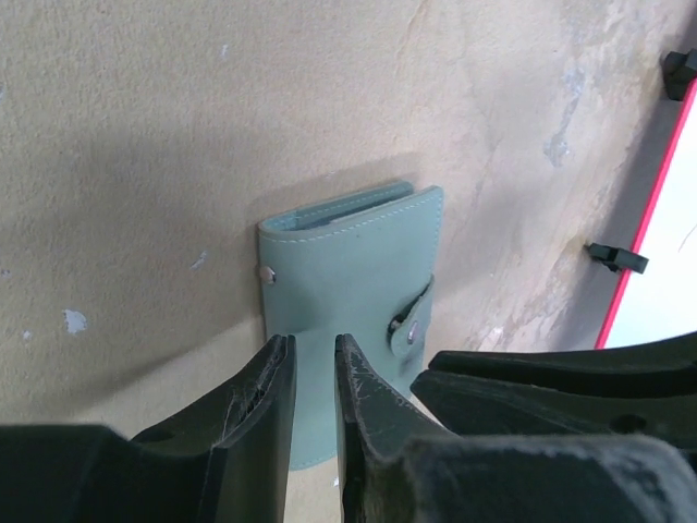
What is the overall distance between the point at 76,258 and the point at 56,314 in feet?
0.050

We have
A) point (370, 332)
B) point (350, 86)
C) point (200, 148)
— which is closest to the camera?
point (200, 148)

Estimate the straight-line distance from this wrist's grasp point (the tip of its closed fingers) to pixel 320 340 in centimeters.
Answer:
1.7

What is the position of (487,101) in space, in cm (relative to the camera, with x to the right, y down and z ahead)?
(6.4, -7.4, 21.8)

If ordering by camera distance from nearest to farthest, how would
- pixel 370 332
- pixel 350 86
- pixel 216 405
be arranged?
pixel 216 405
pixel 350 86
pixel 370 332

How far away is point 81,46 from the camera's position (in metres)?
0.101

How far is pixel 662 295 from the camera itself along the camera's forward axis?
14.71 inches

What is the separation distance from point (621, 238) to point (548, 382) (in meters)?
0.272

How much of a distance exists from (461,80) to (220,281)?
0.431 ft

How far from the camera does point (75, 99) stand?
10.4 cm

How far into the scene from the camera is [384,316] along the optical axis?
0.181 meters

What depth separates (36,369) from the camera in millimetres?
116

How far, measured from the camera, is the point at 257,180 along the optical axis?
0.144 meters

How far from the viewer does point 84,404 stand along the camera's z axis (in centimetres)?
12.8

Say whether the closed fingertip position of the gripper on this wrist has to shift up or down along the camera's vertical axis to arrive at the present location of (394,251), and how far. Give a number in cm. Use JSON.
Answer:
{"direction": "up", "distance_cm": 3.0}

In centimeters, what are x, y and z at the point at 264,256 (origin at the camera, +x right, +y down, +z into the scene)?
(-2.7, -0.2, 14.8)

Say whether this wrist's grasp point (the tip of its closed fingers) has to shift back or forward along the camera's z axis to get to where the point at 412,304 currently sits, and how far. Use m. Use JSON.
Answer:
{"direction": "forward", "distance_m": 0.045}

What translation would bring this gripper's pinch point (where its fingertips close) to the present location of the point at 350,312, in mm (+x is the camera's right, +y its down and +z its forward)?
(11, -8, 20)

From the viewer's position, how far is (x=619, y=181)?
1.271 feet

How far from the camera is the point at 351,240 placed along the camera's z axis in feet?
0.512

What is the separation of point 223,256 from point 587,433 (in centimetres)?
12.2

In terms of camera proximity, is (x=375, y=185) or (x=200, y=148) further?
(x=375, y=185)

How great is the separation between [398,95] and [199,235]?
0.091 metres

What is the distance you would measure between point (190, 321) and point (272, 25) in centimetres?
9.0

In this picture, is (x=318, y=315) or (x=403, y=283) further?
(x=403, y=283)

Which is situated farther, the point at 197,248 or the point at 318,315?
the point at 318,315

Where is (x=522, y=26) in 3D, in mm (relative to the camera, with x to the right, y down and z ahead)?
(80, -109, 218)
